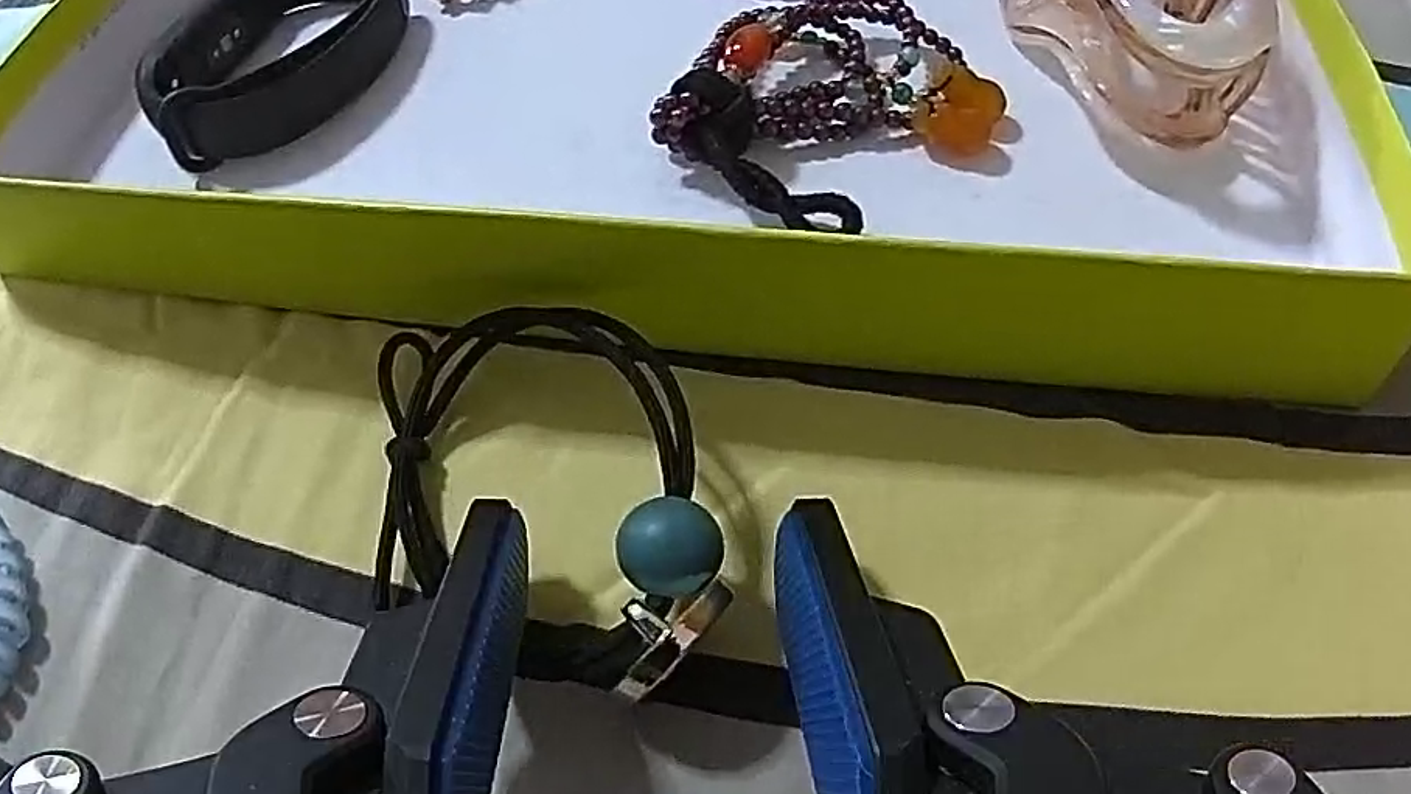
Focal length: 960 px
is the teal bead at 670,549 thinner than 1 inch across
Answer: Yes
